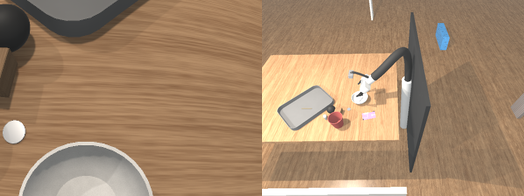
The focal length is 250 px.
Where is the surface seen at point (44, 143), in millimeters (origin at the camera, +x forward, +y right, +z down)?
(228, -85, 44)

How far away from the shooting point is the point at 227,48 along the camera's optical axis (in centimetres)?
31.1

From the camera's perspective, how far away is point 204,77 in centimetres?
28.7

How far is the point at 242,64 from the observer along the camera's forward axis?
0.31 metres

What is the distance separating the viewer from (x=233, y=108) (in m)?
0.28

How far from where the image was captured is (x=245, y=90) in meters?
0.29

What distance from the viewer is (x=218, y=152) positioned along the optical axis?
0.26m

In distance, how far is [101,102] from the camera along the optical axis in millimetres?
254

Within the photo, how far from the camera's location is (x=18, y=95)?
24.2cm

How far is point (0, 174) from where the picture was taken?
20.9cm
